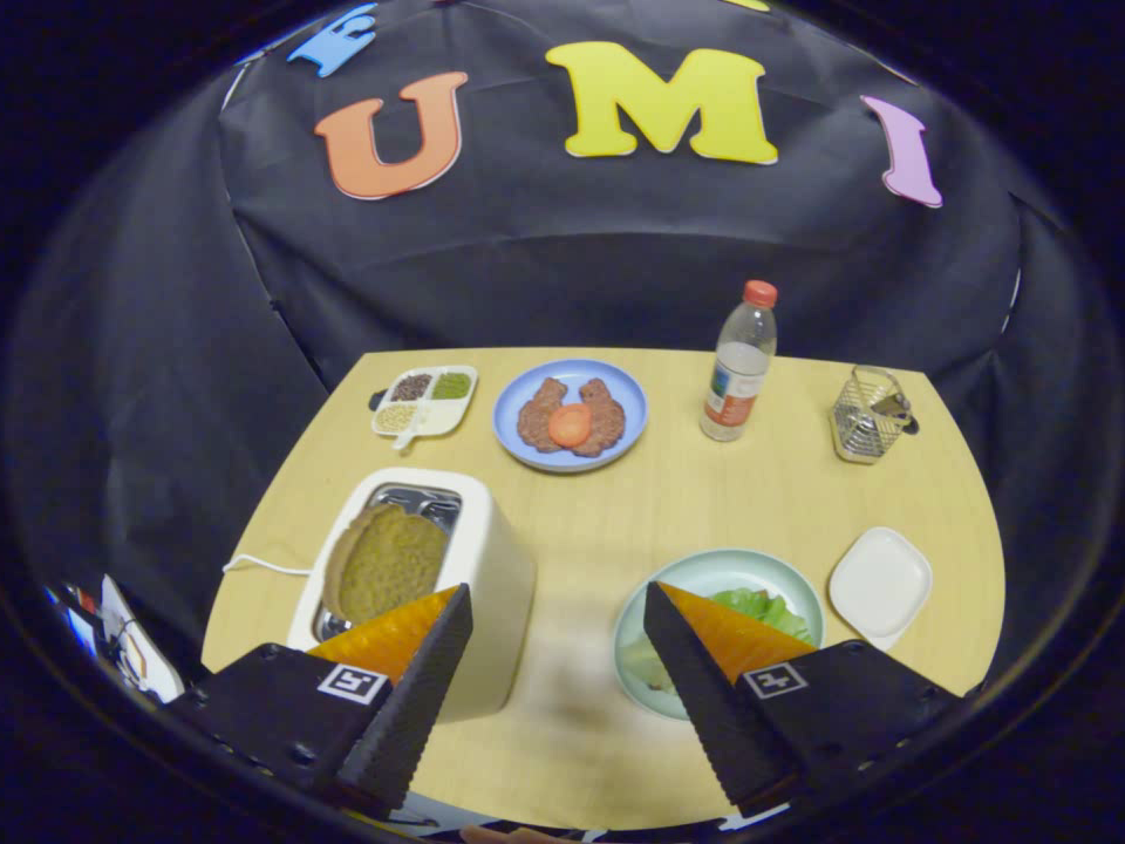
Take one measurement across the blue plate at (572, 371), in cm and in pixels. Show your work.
Actual size ≈ 20.1 cm
Edge pixels: (493, 416), (646, 416)
Size in pixels = 646 - 493 = 153 px
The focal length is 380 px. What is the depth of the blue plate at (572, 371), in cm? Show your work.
Distance = focal length * actual size / size in pixels = 380 * 20.1 / 153 = 49.9 cm
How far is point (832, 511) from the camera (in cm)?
35.6
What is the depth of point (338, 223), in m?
0.534
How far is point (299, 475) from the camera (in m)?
0.496
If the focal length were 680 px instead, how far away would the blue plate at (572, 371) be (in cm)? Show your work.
Distance = focal length * actual size / size in pixels = 680 * 20.1 / 153 = 89.3 cm
